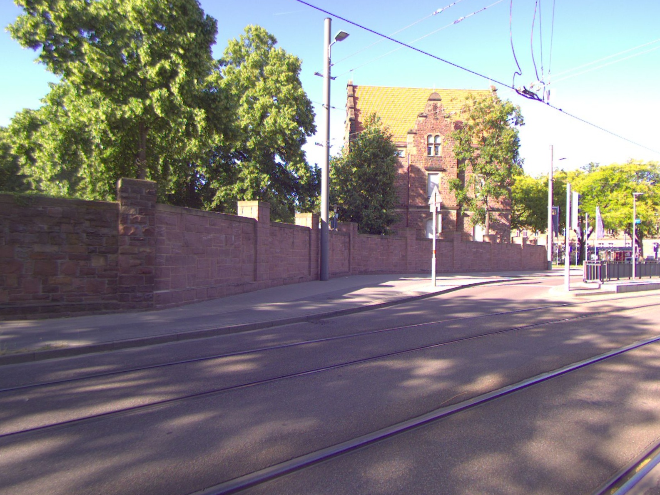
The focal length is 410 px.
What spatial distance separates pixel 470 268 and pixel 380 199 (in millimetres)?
8382

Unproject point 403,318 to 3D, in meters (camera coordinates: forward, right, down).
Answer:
(9.16, 1.64, 1.53)

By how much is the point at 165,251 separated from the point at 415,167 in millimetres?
37263

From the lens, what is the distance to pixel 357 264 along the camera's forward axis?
2186cm

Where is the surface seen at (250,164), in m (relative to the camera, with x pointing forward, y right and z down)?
(31.95, -6.17, -6.20)

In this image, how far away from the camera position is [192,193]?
3756 centimetres

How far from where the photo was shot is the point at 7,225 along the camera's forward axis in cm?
772

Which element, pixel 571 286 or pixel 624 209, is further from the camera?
pixel 624 209

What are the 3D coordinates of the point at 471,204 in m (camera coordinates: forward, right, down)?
(39.74, 13.67, -3.97)

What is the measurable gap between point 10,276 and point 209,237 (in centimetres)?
434

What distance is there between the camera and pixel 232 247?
11.9m

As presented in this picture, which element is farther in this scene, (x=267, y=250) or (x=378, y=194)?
(x=378, y=194)

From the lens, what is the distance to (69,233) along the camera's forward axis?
829 cm

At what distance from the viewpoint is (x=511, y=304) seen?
470 inches

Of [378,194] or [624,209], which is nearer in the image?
[378,194]

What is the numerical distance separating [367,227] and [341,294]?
46.2 ft

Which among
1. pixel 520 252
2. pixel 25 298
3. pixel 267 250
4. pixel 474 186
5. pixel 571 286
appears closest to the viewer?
pixel 25 298

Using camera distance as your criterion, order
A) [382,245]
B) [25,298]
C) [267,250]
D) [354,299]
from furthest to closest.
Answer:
[382,245]
[267,250]
[354,299]
[25,298]

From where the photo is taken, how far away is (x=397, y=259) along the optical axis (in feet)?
78.7

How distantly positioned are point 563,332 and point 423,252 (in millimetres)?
17949

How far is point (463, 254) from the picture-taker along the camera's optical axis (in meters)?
28.5

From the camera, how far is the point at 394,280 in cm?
1739

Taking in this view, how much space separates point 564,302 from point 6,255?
14287 mm
